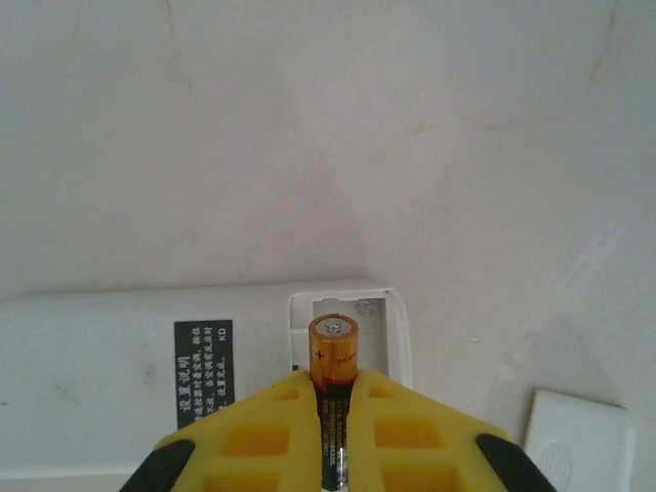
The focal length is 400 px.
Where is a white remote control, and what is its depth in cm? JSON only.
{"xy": [92, 378], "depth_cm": 11.8}
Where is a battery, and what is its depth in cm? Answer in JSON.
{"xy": [333, 351], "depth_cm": 8.1}
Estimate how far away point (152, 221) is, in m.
0.138
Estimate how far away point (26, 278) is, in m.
0.137
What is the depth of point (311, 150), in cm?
13.9
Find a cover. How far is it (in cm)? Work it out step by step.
Location: (579, 447)
Edges: (526, 435), (634, 456)
Size in pixels = √((634 − 526)² + (456 − 435)²) = 110 px
Physical size ≈ 3.5 cm
Depth = focal length × physical size ÷ size in pixels = 400 × 3.5 ÷ 110 = 12.7 cm
